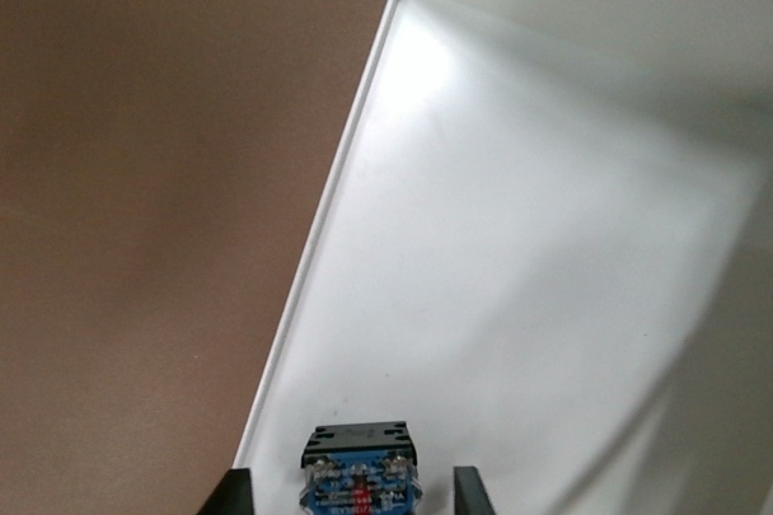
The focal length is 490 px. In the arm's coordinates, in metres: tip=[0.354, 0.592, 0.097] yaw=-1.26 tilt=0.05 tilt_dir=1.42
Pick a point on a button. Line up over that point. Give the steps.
Button: at (357, 504)
Going straight down, the gripper lands at: (352, 486)
Offset right in the picture ≈ 0.003 m
Offset up in the picture ≈ 0.002 m
Picture right, in the arm's axes = (cos(yaw), sin(yaw)) = (cos(-1.26), sin(-1.26)) = (0.306, -0.952)
Picture up, in the arm's axes = (-sin(yaw), cos(yaw)) = (0.952, 0.306)
Move = offset right · picture right + offset up · picture up = 0.003 · (0.306, -0.952) + 0.002 · (0.952, 0.306) = (0.003, -0.002) m
Target = tip + move = (0.354, 0.592) + (0.003, -0.002) = (0.357, 0.590) m
Length of the move = √(0.003² + (-0.002)²) = 0.004 m
Lined up before the move (within 0.02 m)? 0.004 < 0.02, so yes
